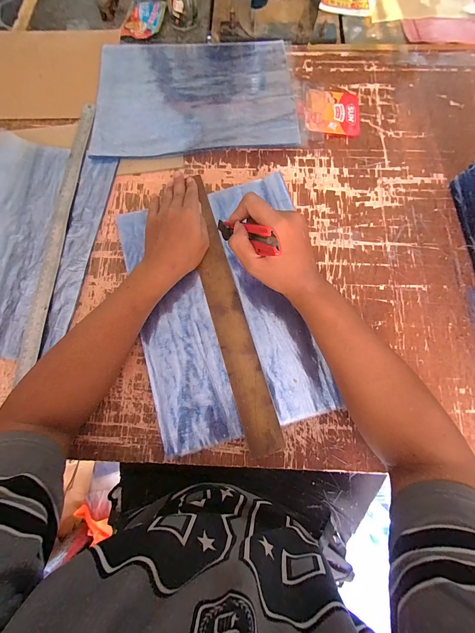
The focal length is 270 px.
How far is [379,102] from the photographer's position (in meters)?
0.499

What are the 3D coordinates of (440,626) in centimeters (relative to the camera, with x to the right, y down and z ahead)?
(14.5, 22.1, 19.0)

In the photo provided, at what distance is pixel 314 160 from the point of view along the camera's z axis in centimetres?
46.9

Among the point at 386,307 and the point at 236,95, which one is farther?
the point at 236,95

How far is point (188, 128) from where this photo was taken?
47.0 cm

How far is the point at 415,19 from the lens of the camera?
1.903ft

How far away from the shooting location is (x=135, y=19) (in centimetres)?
58.1

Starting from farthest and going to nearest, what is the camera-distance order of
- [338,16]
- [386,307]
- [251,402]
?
[338,16]
[386,307]
[251,402]

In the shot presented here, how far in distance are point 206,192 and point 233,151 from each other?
3.88 inches

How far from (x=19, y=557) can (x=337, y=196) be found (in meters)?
0.574

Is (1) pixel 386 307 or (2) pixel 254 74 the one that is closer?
(1) pixel 386 307

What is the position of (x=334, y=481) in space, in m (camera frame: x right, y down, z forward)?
(0.189, 0.323, 0.522)

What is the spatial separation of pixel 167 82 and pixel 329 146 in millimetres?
327

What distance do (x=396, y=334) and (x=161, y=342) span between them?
0.343 meters

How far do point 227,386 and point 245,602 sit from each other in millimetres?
206

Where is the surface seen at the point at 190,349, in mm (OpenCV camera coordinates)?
(-68, 48, 383)

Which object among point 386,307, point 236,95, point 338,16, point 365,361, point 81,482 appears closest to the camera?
point 365,361

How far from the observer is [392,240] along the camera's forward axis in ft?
1.404

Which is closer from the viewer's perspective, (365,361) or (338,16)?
(365,361)

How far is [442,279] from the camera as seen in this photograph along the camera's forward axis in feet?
1.344

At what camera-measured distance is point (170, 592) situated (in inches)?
9.08

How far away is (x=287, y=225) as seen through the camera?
0.984 feet

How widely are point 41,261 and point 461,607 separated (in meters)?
0.601
